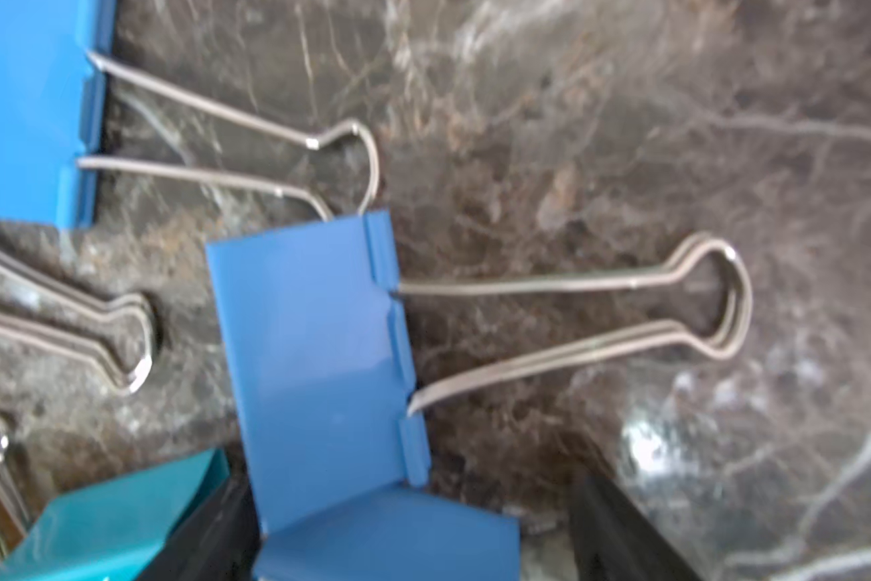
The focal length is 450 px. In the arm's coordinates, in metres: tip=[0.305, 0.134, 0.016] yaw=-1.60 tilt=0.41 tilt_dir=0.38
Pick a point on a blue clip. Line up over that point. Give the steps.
Blue clip: at (390, 558)
Going straight down, the gripper lands at: (410, 502)
Error right in the picture: about -0.002 m
Error up in the picture: about -0.003 m
Picture right, in the arm's axes = (cos(yaw), sin(yaw)) = (cos(-1.60), sin(-1.60)) = (-0.029, -1.000)
Picture up, in the arm's axes = (-sin(yaw), cos(yaw)) = (1.000, -0.029)
Move = error right * picture right + error up * picture up = -0.002 * (-0.029, -1.000) + (-0.003) * (1.000, -0.029) = (-0.003, 0.002) m
Goal = tip + move = (0.305, 0.134) + (-0.003, 0.002) = (0.302, 0.136) m
Length of the move = sqrt((-0.003)^2 + 0.002^2) = 0.004 m
Lined up before the move (within 0.02 m)? 0.004 < 0.02, so yes
